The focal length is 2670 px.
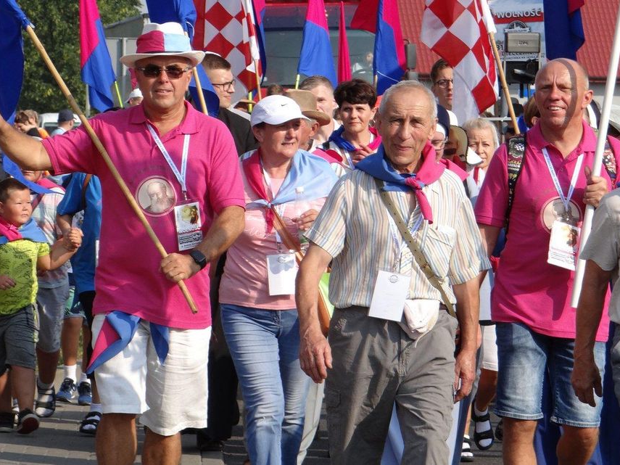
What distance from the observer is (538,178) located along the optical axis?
42.2 feet

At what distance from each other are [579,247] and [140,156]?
7.20ft

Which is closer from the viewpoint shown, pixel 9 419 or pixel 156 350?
pixel 156 350

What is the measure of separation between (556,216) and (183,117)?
6.21 feet

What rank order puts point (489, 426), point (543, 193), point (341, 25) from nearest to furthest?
point (543, 193) < point (489, 426) < point (341, 25)

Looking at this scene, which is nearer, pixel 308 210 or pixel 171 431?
pixel 171 431

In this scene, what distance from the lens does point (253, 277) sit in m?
13.9

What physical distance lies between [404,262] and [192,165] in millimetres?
1522

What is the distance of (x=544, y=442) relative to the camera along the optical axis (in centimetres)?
1353

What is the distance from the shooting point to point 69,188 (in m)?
17.9

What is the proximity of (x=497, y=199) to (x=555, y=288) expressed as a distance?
0.53 meters

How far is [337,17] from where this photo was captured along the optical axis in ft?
109

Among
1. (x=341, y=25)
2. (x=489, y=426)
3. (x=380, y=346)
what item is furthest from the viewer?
(x=341, y=25)

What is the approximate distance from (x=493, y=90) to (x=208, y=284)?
680 cm

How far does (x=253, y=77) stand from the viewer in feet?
76.5

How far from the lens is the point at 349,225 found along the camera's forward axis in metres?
11.1

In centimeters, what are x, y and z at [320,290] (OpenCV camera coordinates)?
(6, 32, 1458)

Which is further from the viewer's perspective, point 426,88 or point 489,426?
point 489,426

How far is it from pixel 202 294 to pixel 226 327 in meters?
1.75

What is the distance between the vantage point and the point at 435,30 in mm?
19168

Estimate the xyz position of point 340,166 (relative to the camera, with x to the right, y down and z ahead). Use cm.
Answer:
(18, -39, 1581)

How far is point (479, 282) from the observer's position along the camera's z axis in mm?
11403

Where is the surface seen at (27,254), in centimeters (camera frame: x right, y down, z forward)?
(-191, 15, 1801)
